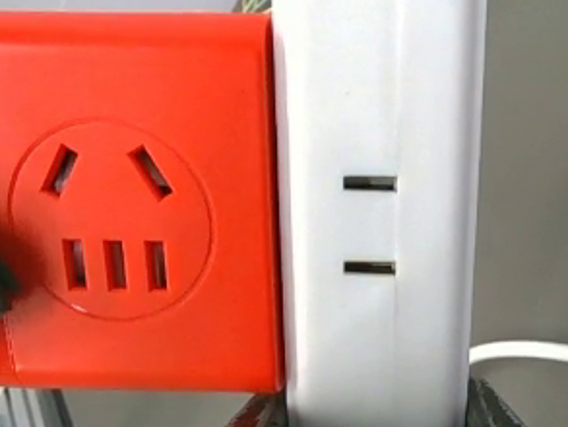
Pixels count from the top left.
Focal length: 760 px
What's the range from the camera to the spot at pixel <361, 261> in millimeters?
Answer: 111 mm
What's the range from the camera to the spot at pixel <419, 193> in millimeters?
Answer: 107 mm
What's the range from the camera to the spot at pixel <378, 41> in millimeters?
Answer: 104 mm
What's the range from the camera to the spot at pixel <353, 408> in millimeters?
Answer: 117 mm
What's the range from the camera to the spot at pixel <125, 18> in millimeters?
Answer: 115 mm
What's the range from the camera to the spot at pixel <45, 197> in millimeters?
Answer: 121 mm
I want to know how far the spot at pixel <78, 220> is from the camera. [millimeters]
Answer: 121 mm
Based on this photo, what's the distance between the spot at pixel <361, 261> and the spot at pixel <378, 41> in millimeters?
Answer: 31 mm
